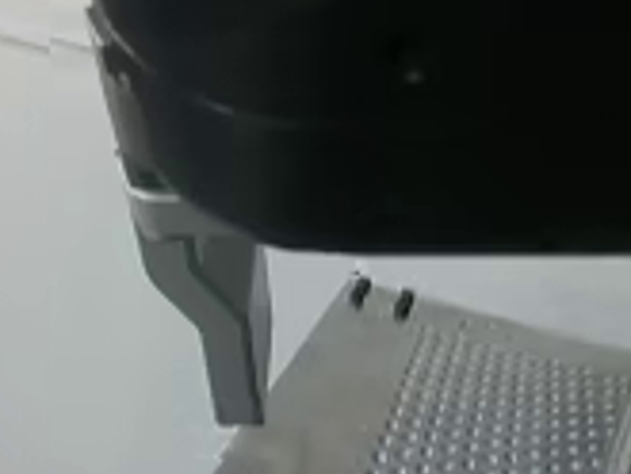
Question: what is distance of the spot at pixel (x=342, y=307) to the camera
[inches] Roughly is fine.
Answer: Approx. 28 in.

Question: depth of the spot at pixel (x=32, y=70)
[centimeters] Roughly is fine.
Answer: Approx. 128 cm.

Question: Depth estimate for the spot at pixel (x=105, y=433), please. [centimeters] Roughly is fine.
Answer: Approx. 135 cm.

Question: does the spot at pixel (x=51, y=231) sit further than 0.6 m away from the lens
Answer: Yes.

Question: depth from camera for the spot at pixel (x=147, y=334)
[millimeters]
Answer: Approx. 1315 mm.

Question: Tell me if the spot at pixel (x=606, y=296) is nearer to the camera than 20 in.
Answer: No.

